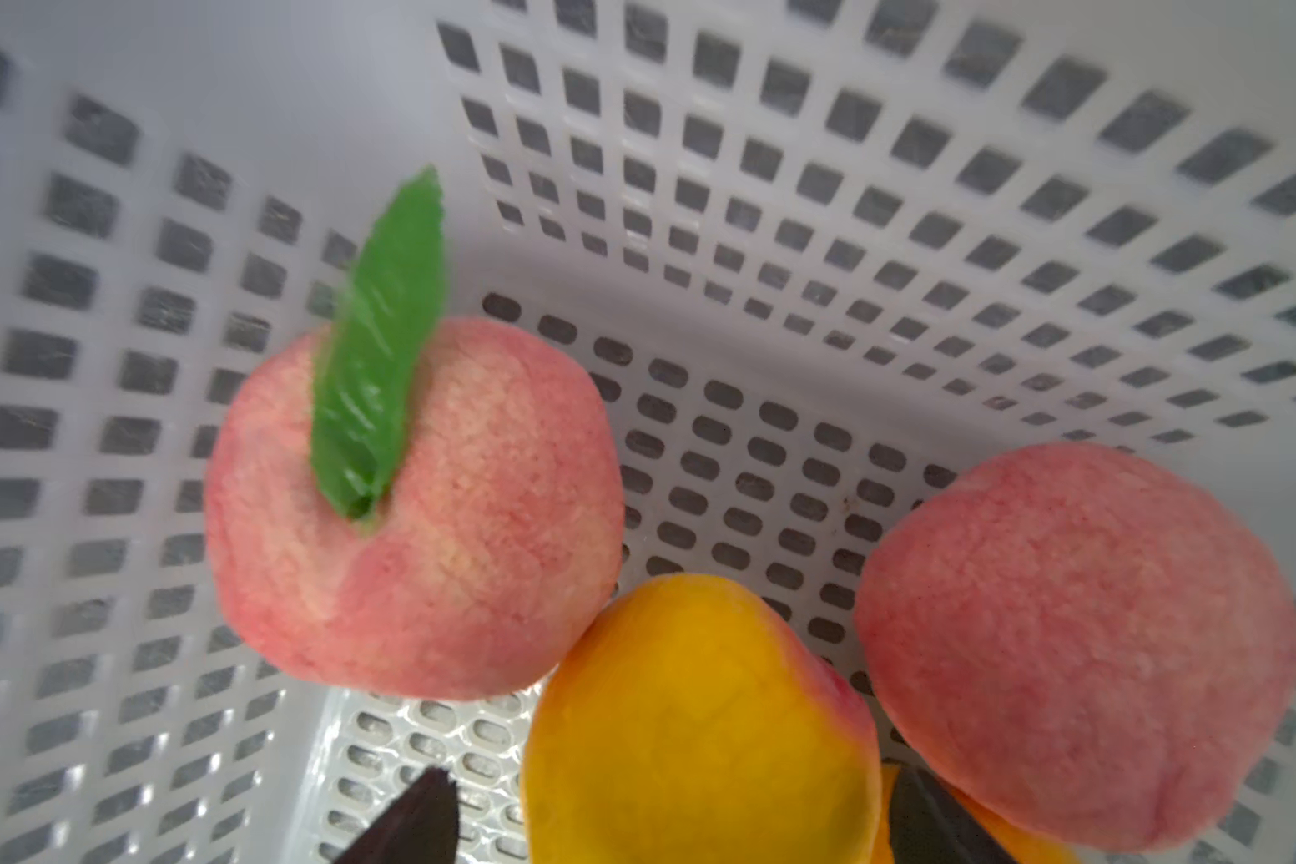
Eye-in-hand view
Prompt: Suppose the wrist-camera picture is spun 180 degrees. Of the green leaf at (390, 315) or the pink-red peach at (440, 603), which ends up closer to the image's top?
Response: The pink-red peach

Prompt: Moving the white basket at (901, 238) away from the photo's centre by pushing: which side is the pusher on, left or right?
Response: Left

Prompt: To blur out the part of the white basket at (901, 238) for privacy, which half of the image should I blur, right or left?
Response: Right

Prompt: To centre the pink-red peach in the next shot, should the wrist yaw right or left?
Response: Left

